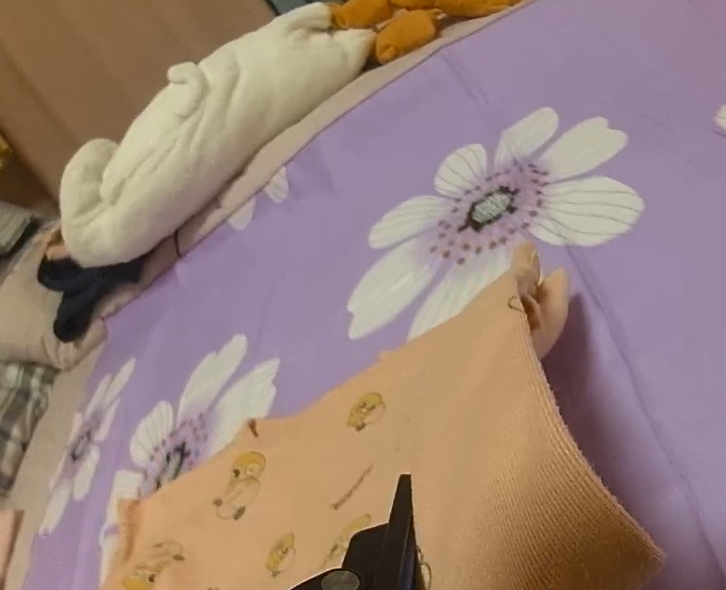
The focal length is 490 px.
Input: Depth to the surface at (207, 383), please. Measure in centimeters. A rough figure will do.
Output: 44 centimeters
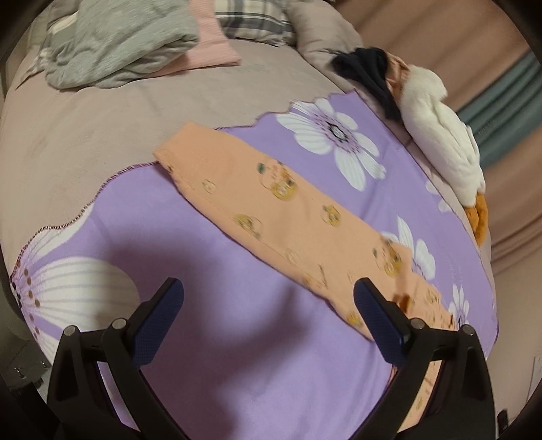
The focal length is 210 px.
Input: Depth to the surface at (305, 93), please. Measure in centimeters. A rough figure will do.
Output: 36 centimeters
